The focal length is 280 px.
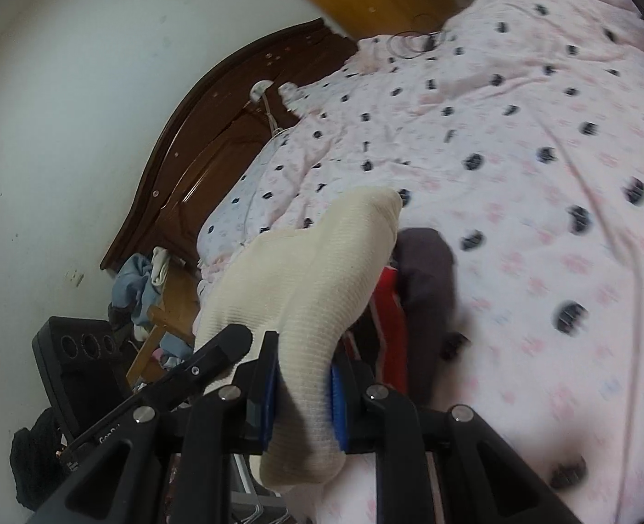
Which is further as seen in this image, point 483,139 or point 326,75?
point 326,75

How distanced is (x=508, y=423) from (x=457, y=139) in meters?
0.448

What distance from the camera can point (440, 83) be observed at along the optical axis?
51.1cm

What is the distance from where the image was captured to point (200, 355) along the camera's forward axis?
14.3 centimetres

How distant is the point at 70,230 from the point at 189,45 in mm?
1088

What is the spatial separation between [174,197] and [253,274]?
1.149 metres

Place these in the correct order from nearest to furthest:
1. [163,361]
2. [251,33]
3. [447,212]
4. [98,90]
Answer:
[447,212], [163,361], [98,90], [251,33]

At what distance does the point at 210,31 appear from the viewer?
1.006 m

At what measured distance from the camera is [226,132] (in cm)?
113.3

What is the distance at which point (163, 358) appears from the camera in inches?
29.07

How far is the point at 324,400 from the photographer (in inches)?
3.66

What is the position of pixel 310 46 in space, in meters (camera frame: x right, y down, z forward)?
(-0.037, -1.156, 1.200)

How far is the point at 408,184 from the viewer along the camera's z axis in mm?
453

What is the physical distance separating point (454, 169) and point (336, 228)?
34.9 cm

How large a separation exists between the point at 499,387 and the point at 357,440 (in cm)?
18.7

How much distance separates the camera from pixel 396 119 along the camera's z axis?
628mm

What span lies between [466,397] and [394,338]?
0.280ft

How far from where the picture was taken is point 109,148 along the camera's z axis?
3.181 ft

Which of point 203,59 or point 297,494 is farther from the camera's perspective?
point 203,59

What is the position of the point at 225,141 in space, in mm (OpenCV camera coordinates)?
(-425, -542, 1136)

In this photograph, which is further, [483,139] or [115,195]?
[115,195]

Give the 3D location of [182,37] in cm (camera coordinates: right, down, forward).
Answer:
(-66.6, -113.6, 95.8)

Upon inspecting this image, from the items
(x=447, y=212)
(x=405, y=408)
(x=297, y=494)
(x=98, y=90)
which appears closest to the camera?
(x=405, y=408)
